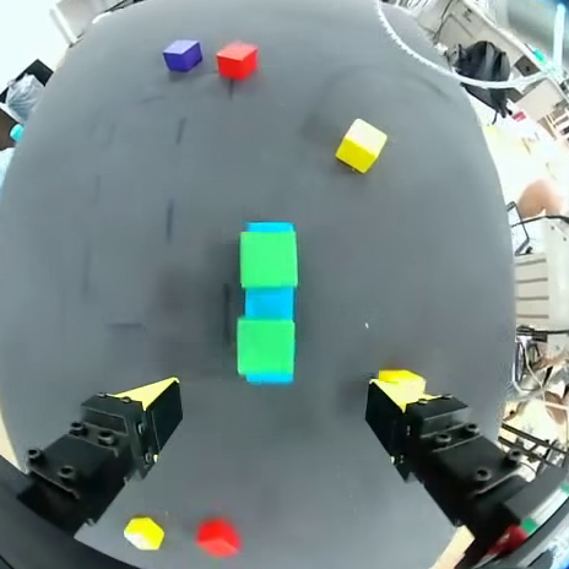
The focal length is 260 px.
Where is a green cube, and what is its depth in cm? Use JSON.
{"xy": [267, 253], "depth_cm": 13.6}
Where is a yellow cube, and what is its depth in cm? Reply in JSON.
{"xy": [363, 142], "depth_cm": 17.4}
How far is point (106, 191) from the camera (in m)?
0.192
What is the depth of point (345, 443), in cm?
19.2
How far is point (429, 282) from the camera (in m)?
0.203
